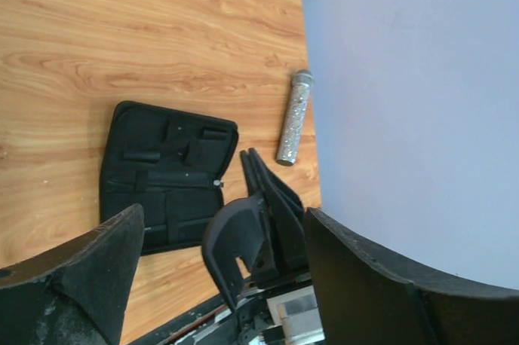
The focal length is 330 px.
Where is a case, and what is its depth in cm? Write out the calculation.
Position in the image: (170, 148)
Endpoints: (149, 252), (178, 110)
Span in pixels = √((178 - 149)² + (252 - 110)²) = 145 px
True span ≈ 20.4 cm
Distance from the camera = focal length · true span / span in pixels = 330 · 20.4 / 145 = 46.4 cm
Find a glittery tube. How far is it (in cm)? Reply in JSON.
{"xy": [303, 78], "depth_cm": 73.4}
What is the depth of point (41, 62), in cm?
37.7
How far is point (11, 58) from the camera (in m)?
0.355
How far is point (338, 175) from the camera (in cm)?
83.7
